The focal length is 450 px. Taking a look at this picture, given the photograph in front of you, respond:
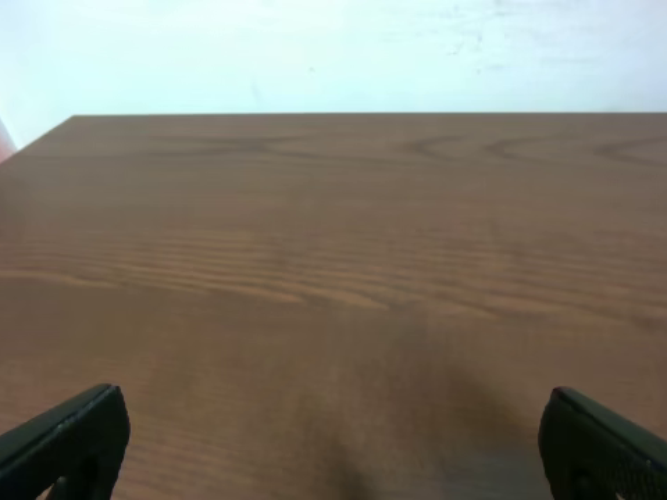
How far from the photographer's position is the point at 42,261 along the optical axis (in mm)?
401

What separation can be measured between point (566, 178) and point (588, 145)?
0.272 ft

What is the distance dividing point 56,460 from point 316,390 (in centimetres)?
21.2

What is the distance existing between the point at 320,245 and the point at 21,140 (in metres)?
0.674

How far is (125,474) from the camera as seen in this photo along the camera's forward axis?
243 millimetres

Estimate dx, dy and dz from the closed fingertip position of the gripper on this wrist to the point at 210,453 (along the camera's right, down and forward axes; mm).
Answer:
(-67, 79, 153)

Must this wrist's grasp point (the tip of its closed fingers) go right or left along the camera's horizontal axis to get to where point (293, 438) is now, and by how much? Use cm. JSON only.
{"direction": "left", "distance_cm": 2.1}

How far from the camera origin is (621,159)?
1.510 ft

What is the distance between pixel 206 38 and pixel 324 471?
57.1 centimetres

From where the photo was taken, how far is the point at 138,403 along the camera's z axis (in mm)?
277

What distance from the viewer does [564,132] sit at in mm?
517

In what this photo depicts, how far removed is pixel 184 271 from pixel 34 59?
0.536 m

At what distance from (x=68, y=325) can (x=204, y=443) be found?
160 mm

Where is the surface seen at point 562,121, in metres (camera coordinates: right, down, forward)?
(0.273, -0.153, 0.538)

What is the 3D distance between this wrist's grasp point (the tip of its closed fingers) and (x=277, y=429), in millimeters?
178

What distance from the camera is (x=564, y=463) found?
86 mm

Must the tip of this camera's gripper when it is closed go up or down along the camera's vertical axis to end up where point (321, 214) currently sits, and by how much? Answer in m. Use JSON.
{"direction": "up", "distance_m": 0.067}

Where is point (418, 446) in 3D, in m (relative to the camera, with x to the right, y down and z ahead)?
(0.046, 0.106, 0.243)

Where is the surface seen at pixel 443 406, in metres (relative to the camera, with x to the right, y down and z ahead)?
(0.064, 0.090, 0.260)

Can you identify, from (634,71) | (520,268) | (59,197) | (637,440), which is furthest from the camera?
(634,71)

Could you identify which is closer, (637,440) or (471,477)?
(637,440)

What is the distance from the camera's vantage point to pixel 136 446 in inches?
10.02

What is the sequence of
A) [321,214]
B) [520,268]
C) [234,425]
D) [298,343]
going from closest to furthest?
[234,425] < [298,343] < [520,268] < [321,214]

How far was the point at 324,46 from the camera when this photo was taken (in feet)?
1.917

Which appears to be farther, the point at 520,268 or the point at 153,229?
the point at 153,229

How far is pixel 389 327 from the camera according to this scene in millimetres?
310
